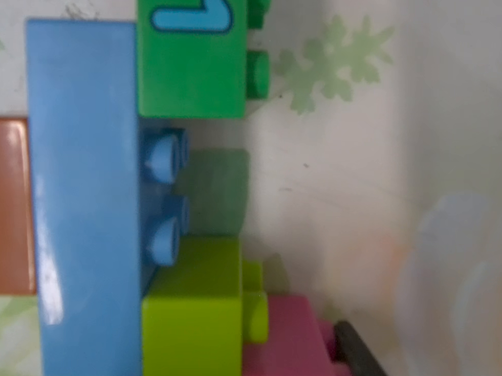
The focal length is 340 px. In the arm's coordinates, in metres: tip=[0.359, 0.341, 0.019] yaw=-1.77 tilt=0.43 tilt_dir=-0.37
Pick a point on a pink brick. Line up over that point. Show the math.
Pink brick: pixel (290, 366)
Spot straight below the gripper: (252, 335)
Offset right in the picture: about 0.007 m
Offset up in the picture: about 0.006 m, after correcting for the viewing angle (in raw pixels, the point is below the landing spot)
Picture right, in the arm's axes = (cos(yaw), sin(yaw)) = (cos(-1.77), sin(-1.77)) = (-0.198, -0.980)
Picture up, in the arm's axes = (-sin(yaw), cos(yaw)) = (0.980, -0.198)
Move = offset right * picture right + offset up * picture up = 0.007 * (-0.198, -0.980) + 0.006 * (0.980, -0.198) = (0.004, -0.008) m
New position = tip + move = (0.359, 0.341) + (0.004, -0.008) = (0.363, 0.333) m
Length of the move = sqrt(0.004^2 + (-0.008)^2) = 0.009 m
Lined up already (within 0.02 m)? 0.009 < 0.02, so yes
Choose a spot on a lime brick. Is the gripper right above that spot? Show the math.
Lime brick: pixel (193, 323)
Spot straight below the gripper: (252, 335)
Offset right in the picture: about -0.014 m
Offset up in the picture: about 0.017 m
Picture right, in the arm's axes = (cos(yaw), sin(yaw)) = (cos(-1.77), sin(-1.77)) = (-0.198, -0.980)
Picture up, in the arm's axes = (-sin(yaw), cos(yaw)) = (0.980, -0.198)
Move = offset right * picture right + offset up * picture up = -0.014 * (-0.198, -0.980) + 0.017 * (0.980, -0.198) = (0.019, 0.010) m
New position = tip + move = (0.359, 0.341) + (0.019, 0.010) = (0.378, 0.351) m
Length of the move = sqrt(0.019^2 + 0.010^2) = 0.021 m
Lined up (within 0.02 m)? 0.021 >= 0.02, so no
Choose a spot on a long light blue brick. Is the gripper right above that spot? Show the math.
Long light blue brick: pixel (87, 191)
Spot straight below the gripper: (252, 335)
Offset right in the picture: about -0.034 m
Offset up in the picture: about 0.042 m
Picture right, in the arm's axes = (cos(yaw), sin(yaw)) = (cos(-1.77), sin(-1.77)) = (-0.198, -0.980)
Picture up, in the arm's axes = (-sin(yaw), cos(yaw)) = (0.980, -0.198)
Move = offset right * picture right + offset up * picture up = -0.034 * (-0.198, -0.980) + 0.042 * (0.980, -0.198) = (0.048, 0.025) m
New position = tip + move = (0.359, 0.341) + (0.048, 0.025) = (0.407, 0.366) m
Length of the move = sqrt(0.048^2 + 0.025^2) = 0.054 m
Lined up (within 0.02 m)? 0.054 >= 0.02, so no
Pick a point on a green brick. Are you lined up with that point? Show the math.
Green brick: pixel (193, 14)
Spot straight below the gripper: (252, 335)
Offset right in the picture: about -0.014 m
Offset up in the picture: about 0.074 m
Picture right, in the arm's axes = (cos(yaw), sin(yaw)) = (cos(-1.77), sin(-1.77)) = (-0.198, -0.980)
Picture up, in the arm's axes = (-sin(yaw), cos(yaw)) = (0.980, -0.198)
Move = offset right * picture right + offset up * picture up = -0.014 * (-0.198, -0.980) + 0.074 * (0.980, -0.198) = (0.075, -0.001) m
New position = tip + move = (0.359, 0.341) + (0.075, -0.001) = (0.434, 0.340) m
Length of the move = sqrt(0.075^2 + (-0.001)^2) = 0.075 m
Lined up (within 0.02 m)? 0.075 >= 0.02, so no
